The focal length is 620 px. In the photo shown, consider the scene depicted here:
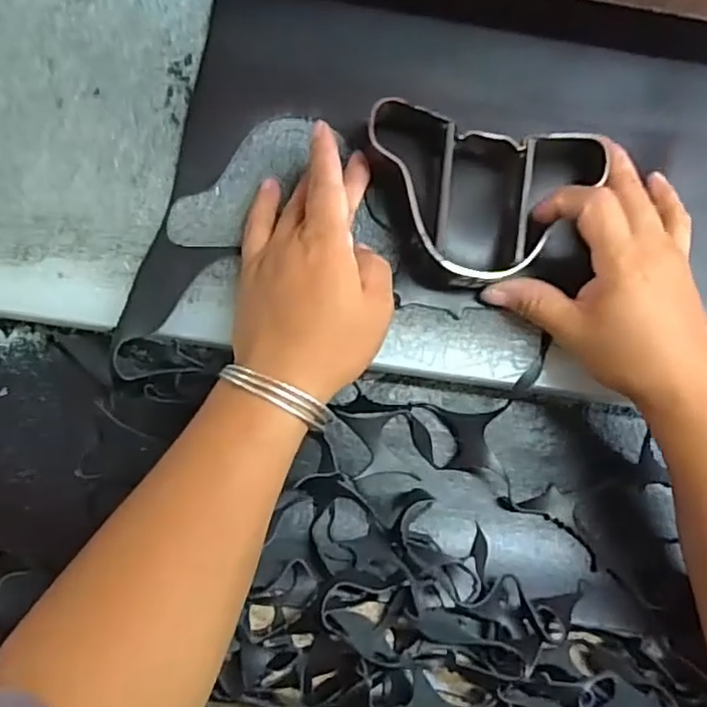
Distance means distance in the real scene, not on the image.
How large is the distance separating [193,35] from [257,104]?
0.197ft

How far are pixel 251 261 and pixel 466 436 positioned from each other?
0.175 metres

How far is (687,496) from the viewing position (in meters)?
0.329

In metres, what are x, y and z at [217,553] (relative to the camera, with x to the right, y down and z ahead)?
(-0.064, 0.094, 0.291)

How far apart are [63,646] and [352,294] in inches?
8.05

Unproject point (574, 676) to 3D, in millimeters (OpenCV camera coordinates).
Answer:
(126, 183, 352)

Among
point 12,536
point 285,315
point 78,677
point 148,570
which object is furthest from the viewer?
point 12,536

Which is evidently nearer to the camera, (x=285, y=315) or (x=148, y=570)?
(x=148, y=570)

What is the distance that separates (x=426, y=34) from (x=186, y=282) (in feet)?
0.751

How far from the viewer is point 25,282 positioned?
0.359 metres

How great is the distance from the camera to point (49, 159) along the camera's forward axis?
0.369 m

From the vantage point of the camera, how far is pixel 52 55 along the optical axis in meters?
0.378

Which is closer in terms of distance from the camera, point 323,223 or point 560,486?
point 323,223

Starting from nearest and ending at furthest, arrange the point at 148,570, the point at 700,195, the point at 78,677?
the point at 78,677 < the point at 148,570 < the point at 700,195

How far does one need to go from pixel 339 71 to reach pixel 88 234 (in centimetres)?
18.5

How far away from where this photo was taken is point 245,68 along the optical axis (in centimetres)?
38.6

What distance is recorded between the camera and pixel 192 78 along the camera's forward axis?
1.253 feet

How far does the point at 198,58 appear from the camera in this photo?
0.384 m

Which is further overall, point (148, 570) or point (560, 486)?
point (560, 486)

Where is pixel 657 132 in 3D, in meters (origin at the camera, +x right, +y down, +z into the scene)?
(0.196, -0.143, 0.400)

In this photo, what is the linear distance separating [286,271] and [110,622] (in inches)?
7.15

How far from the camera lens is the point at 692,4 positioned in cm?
35.1

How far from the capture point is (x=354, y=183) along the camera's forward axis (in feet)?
1.200
